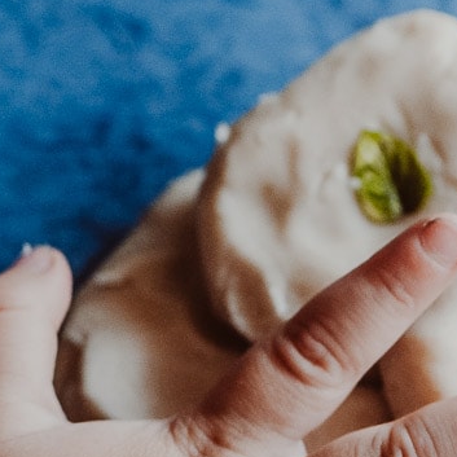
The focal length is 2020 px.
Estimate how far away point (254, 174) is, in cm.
26.5
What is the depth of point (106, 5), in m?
0.311
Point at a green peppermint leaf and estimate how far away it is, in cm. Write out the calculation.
Position in the image: (387, 178)
Endpoints: (363, 131), (408, 215)
Size in the image = √((408 − 363)² + (215 − 131)²) = 95 px
Physical size ≈ 1.3 cm
Depth = focal length × physical size ÷ size in the image = 2020 × 1.3 ÷ 95 = 27.6 cm
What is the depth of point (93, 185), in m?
0.302
